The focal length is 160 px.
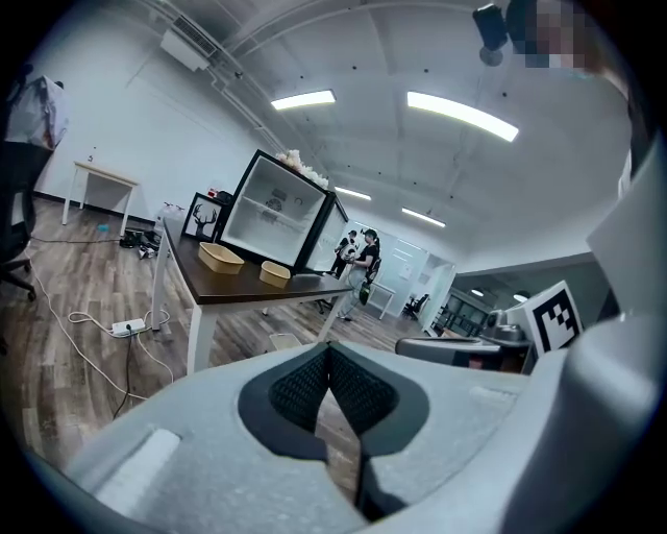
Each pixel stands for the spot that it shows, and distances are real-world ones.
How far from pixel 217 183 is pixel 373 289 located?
4852mm

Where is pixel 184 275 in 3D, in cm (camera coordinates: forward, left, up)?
(32.7, 38.0, -3.0)

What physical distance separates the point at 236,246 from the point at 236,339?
916mm

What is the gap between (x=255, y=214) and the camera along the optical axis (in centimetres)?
85.4

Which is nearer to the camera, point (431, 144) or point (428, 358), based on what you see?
point (428, 358)

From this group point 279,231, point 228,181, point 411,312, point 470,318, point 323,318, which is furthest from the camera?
point 411,312

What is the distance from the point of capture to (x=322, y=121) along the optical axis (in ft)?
10.176

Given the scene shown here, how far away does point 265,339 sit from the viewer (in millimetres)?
1327

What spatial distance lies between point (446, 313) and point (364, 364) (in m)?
6.410

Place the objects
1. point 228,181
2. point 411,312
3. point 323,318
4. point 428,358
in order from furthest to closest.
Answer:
point 411,312 > point 228,181 > point 323,318 > point 428,358

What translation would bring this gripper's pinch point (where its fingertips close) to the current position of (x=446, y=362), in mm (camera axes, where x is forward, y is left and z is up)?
(4, -102, -39)

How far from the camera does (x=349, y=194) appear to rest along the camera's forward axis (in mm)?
5551

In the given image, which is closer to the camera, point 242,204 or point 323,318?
point 242,204

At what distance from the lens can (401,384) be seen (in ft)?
0.170

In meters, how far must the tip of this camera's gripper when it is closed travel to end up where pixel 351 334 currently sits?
2.470

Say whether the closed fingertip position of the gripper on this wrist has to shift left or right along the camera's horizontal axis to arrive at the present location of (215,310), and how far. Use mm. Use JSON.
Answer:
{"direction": "left", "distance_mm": 300}

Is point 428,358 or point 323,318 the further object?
point 323,318

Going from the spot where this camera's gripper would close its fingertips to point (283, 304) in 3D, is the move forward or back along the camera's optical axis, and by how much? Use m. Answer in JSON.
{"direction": "forward", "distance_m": 0.475}

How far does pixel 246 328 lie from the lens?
133.5 cm

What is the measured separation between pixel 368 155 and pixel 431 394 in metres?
4.864

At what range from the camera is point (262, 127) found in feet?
8.724

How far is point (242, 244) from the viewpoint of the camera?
0.720 m

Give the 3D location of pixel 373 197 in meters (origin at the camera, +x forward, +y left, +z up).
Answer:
(5.317, -1.569, 2.413)

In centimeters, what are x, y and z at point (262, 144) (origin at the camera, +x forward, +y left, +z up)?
(320.4, 169.6, 300.9)

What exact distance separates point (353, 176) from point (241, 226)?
516.5 cm

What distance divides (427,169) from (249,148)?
4.373 m

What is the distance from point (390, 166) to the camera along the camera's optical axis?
374.0 centimetres
